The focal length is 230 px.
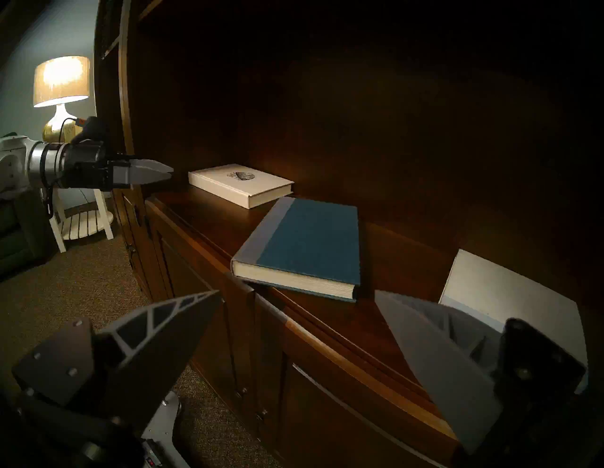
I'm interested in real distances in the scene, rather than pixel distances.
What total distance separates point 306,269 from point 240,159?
21.53 inches

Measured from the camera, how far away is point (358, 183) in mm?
477

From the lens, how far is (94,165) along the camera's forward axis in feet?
0.95

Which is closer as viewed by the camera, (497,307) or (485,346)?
(485,346)

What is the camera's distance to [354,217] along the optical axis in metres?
0.42

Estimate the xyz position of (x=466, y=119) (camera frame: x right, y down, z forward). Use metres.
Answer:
(0.262, -0.176, 0.314)

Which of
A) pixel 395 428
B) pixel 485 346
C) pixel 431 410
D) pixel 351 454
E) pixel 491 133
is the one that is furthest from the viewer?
pixel 491 133

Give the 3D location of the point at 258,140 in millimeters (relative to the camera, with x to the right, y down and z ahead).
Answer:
(-111, -257, 630)

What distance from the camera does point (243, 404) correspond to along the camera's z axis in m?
0.52

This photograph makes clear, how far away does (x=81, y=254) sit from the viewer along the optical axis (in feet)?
4.70

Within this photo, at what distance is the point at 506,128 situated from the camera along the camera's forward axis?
0.917 feet

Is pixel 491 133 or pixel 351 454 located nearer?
pixel 351 454

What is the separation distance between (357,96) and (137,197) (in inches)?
22.18

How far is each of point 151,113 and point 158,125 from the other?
1.24 inches

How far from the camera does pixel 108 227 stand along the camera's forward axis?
1609 mm

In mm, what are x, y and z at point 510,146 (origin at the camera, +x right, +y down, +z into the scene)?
(317, -128, 284)

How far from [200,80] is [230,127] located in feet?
0.50

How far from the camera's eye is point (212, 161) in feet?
2.13

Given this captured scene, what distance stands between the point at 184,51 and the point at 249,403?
0.83 metres

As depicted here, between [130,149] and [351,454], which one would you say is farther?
[130,149]

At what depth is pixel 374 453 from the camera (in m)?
0.24

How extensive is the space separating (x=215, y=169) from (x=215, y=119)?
13.7 centimetres

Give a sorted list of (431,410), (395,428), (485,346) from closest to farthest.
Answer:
(485,346) < (431,410) < (395,428)
